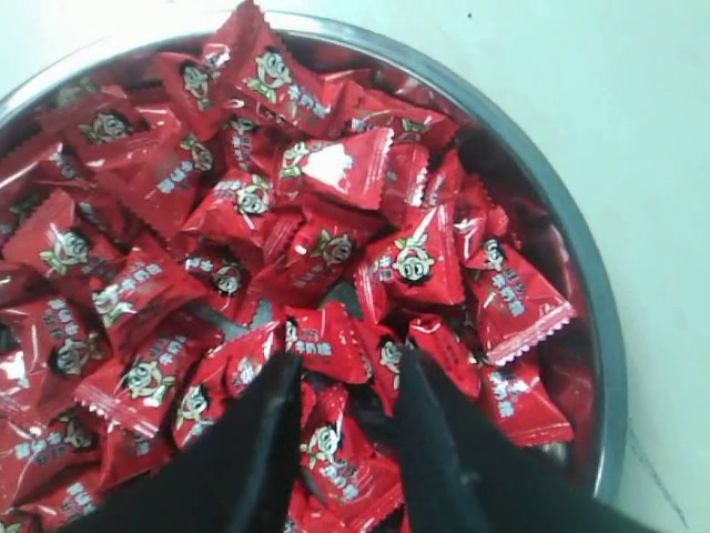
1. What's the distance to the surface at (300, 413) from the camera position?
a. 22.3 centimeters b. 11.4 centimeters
b
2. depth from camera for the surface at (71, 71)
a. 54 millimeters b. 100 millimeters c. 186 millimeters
c
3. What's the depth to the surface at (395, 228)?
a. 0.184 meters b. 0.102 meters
a
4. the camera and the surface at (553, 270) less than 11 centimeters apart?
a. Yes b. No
b
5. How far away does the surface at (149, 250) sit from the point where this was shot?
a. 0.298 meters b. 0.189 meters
b
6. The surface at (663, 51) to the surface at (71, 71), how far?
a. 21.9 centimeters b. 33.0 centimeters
a
